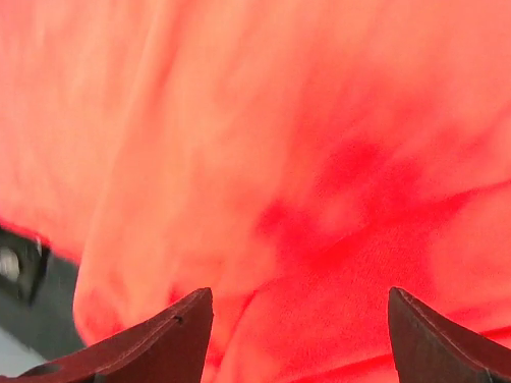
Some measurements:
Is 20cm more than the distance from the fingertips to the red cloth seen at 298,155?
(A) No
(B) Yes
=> (B) Yes
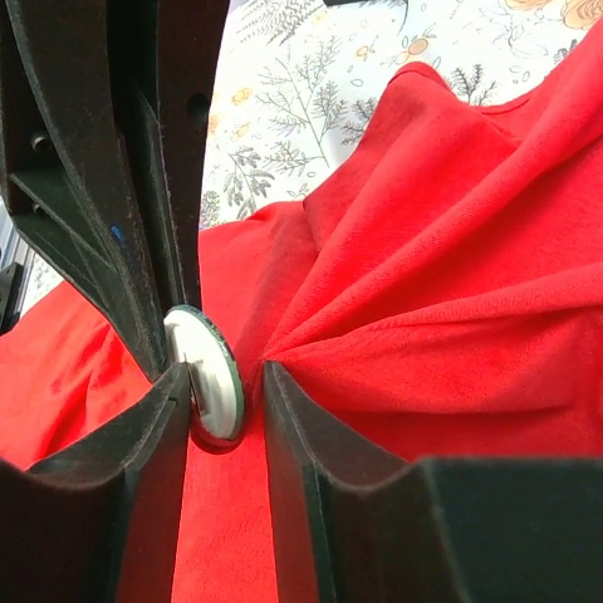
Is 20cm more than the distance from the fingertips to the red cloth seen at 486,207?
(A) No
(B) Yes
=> (B) Yes
